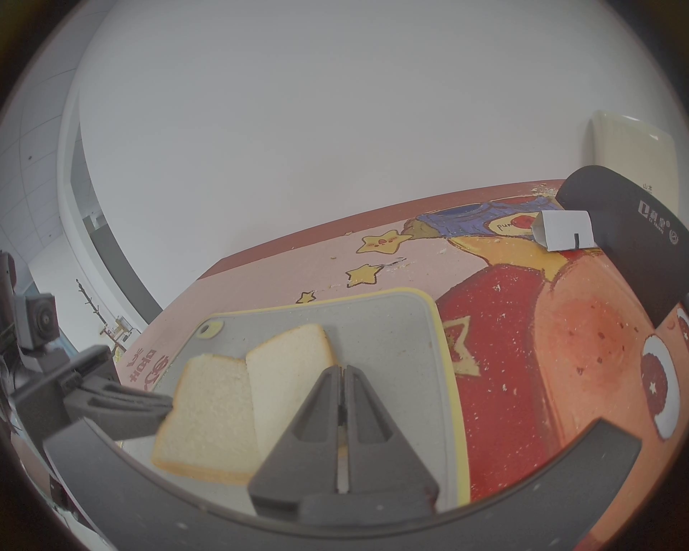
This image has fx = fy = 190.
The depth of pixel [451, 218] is 20.9cm.
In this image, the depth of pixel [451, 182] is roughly 28.5cm.
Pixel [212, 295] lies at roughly 27.3cm from the camera.
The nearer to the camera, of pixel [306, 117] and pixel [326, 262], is pixel [326, 262].
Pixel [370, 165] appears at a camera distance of 30.0cm.
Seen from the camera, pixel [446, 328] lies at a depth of 9.5cm.
